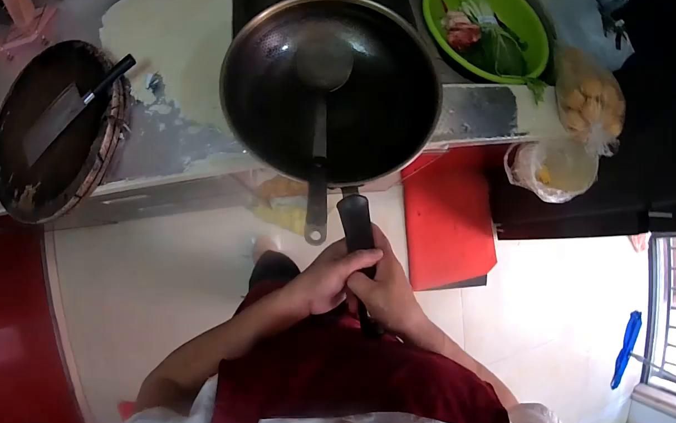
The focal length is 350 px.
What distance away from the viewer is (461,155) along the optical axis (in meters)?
1.352

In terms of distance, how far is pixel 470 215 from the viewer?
1.339 meters

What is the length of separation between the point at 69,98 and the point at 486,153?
1.483 meters

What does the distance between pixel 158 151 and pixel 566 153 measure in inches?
35.21

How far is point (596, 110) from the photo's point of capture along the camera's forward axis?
49.5cm

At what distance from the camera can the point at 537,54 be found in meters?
0.654

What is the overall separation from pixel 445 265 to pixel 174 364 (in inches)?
44.77

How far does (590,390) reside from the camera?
52.53 inches

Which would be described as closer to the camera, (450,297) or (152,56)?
(152,56)

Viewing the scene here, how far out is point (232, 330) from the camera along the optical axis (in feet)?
1.190

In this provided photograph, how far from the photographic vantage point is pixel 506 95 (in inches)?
22.97

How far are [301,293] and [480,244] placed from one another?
3.806ft

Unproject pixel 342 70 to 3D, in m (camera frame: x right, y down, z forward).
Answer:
(0.008, -0.236, 0.546)

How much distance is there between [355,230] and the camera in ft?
1.415

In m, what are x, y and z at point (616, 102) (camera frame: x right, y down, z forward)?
(0.541, -0.205, 0.475)

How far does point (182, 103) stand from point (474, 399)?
1.986 feet

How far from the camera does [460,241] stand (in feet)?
4.341

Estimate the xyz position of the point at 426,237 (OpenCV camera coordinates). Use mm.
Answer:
(342, 101, 1291)

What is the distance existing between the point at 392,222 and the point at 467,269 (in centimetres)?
36.9
